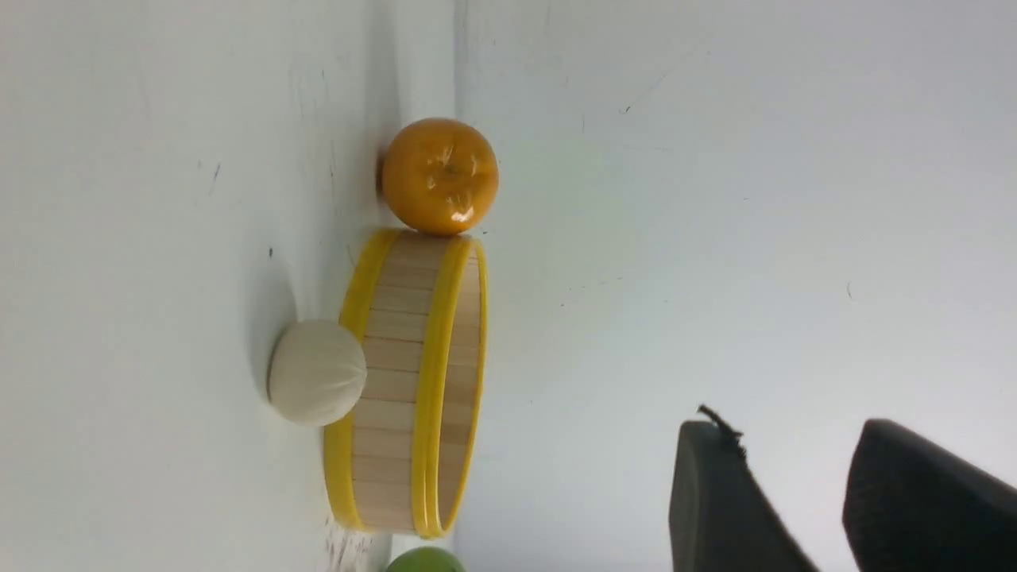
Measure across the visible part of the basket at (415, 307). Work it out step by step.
Real span ≈ 19.4 cm
Edge pixels: (386, 530), (427, 237)
Span in the image = √((427 − 386)² + (530 − 237)²) = 296 px
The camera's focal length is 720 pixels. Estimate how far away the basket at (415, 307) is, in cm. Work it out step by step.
Depth = focal length × real span ÷ span in the image = 720 × 19.4 ÷ 296 = 47.2 cm
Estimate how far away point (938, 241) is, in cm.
78.5
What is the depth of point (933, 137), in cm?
73.5
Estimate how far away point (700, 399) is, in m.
0.910
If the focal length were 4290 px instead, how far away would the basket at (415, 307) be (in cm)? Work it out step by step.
Depth = focal length × real span ÷ span in the image = 4290 × 19.4 ÷ 296 = 281.2 cm
